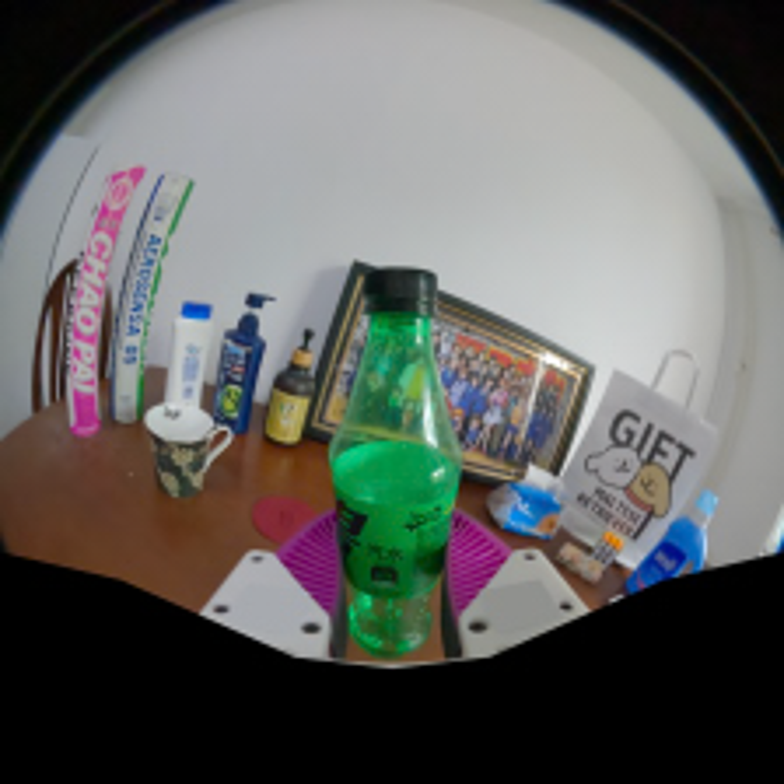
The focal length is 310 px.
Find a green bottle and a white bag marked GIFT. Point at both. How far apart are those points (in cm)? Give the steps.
Green bottle: pixel (397, 460), depth: about 9.6 cm
White bag marked GIFT: pixel (642, 453), depth: about 45.0 cm
Offset in the image plane: about 51.4 cm
Depth offset = 45.0 - 9.6 = 35.4 cm
Total distance = sqrt(offset in the image plane^2 + depth offset^2) = sqrt(51.4^2 + 35.4^2) = 62.4 cm
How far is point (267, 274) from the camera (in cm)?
58.0
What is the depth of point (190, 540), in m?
0.246
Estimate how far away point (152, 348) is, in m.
0.581
